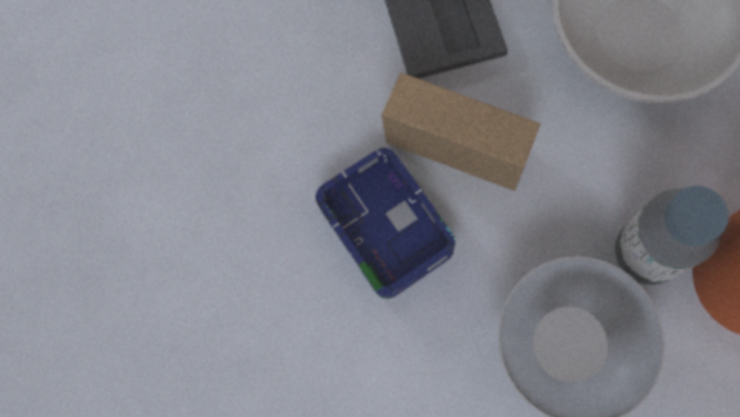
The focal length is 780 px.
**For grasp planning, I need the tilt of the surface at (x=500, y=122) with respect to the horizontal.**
0°

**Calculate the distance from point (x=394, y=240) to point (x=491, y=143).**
9.1 cm

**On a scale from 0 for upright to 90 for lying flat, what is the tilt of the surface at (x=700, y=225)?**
90°

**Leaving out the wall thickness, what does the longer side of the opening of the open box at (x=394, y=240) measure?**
7.3 cm

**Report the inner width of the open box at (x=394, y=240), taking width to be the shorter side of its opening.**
5.0 cm

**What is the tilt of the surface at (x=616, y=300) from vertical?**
38°

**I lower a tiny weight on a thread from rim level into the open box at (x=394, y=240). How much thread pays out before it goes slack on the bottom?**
1.5 cm

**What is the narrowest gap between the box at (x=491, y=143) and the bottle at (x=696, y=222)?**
7.1 cm

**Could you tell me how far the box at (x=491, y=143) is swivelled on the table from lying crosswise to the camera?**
23°

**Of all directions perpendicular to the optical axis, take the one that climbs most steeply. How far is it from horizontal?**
15°

